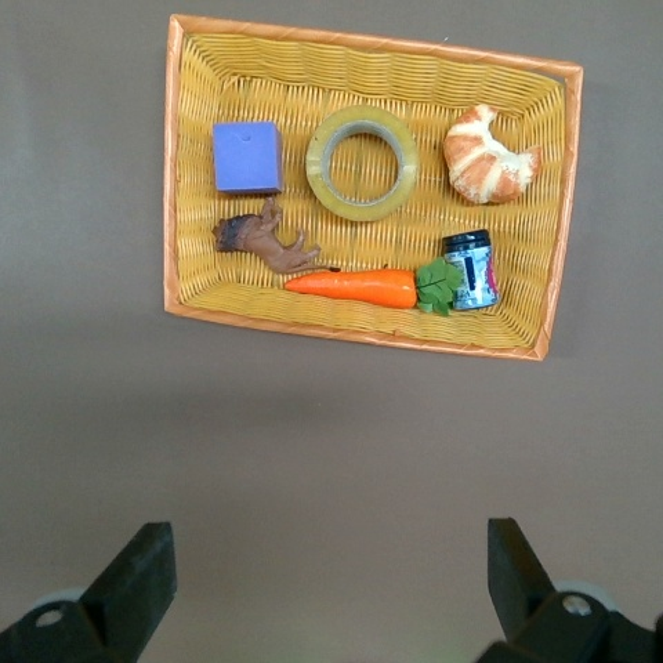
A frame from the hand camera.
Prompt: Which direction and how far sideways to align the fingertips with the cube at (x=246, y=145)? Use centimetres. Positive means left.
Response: 10.3

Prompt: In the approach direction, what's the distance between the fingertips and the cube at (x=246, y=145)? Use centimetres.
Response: 37.7

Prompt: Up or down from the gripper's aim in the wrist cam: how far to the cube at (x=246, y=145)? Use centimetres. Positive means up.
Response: 19.9

